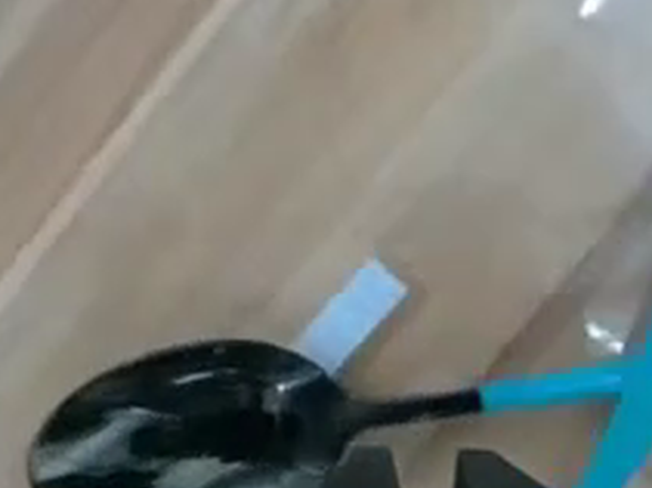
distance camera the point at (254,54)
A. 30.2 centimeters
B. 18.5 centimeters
B
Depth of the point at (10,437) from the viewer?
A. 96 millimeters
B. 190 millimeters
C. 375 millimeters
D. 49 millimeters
B
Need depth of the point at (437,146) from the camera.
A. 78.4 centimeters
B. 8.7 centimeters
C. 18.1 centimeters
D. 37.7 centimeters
C
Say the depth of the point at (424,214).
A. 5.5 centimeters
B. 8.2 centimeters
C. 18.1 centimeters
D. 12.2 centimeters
C
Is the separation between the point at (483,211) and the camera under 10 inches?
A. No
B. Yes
B
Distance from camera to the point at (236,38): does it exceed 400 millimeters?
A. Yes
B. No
B
